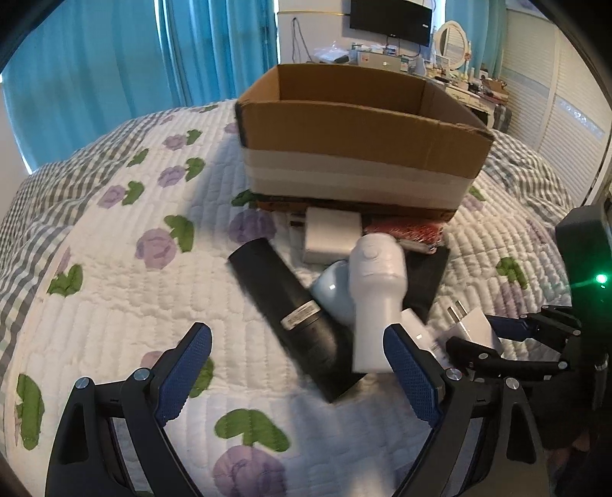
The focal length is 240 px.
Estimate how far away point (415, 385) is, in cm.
7.3
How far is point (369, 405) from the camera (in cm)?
14.3
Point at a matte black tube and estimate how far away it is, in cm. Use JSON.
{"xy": [290, 317], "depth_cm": 17.1}
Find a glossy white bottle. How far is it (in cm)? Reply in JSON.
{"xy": [377, 306], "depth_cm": 14.7}
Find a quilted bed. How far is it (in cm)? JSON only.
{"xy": [114, 306], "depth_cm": 15.0}
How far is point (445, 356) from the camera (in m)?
0.156
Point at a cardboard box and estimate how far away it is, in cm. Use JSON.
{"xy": [355, 141], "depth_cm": 15.9}
